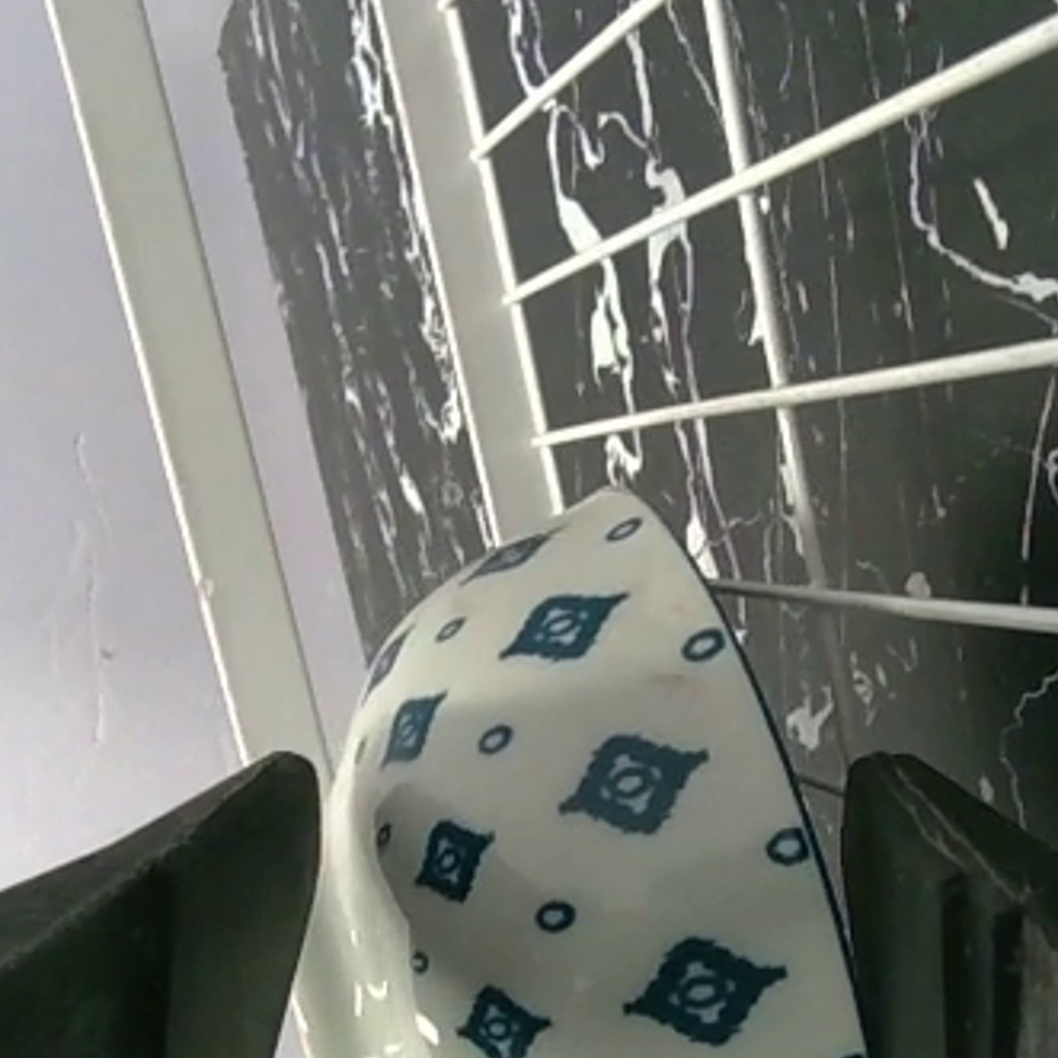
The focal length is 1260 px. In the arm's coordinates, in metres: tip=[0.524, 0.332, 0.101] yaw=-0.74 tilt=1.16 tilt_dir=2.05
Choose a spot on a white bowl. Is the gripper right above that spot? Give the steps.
White bowl: at (573, 976)
Where the gripper would land: (582, 776)
Error right in the image ≈ 0.022 m
Error up in the image ≈ -0.007 m
Image right, in the arm's axes = (cos(yaw), sin(yaw)) = (cos(-0.74), sin(-0.74)) = (0.738, -0.674)
Image up, in the arm's axes = (-sin(yaw), cos(yaw)) = (0.674, 0.738)
Move = error right · image right + error up · image up = 0.022 · (0.738, -0.674) + (-0.007) · (0.674, 0.738) = (0.012, -0.020) m
New position = tip + move = (0.524, 0.332) + (0.012, -0.020) = (0.536, 0.312) m
Length of the move = √(0.012² + (-0.020)²) = 0.023 m
Lined up (within 0.02 m)? 0.023 ≥ 0.02, so no
